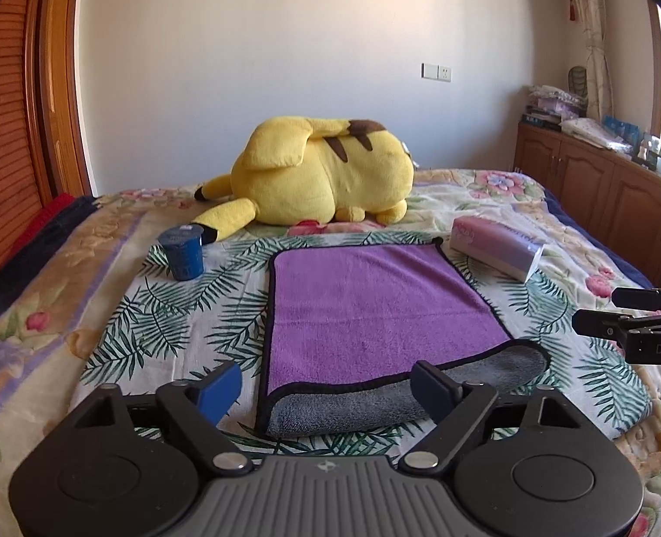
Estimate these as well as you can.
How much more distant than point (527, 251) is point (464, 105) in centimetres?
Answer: 109.9 centimetres.
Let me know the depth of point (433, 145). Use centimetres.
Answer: 165.6 centimetres.
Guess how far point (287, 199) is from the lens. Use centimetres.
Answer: 61.0 centimetres.
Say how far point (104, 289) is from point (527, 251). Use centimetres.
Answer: 67.6 centimetres.
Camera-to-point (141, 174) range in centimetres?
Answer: 151.8 centimetres.
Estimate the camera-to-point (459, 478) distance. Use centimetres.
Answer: 5.0 centimetres.
